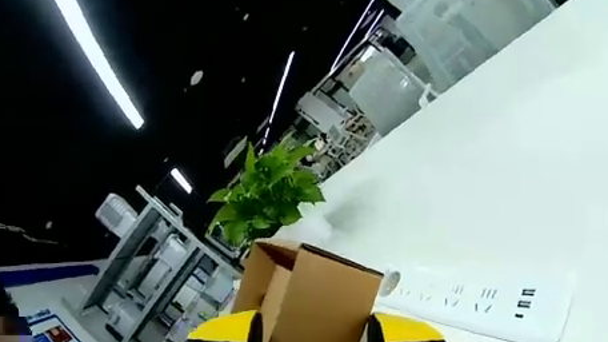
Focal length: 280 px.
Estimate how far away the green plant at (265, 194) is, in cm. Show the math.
Real size ≈ 22.3 cm
Opposite edges: (248, 146), (277, 228)
Apparent size = √((277 - 248)² + (228 - 146)²) = 87 px
Depth = focal length × real size / apparent size = 280 × 22.3 / 87 = 71.8 cm
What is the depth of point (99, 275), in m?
2.155
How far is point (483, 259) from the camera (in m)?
0.230
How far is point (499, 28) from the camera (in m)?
0.504
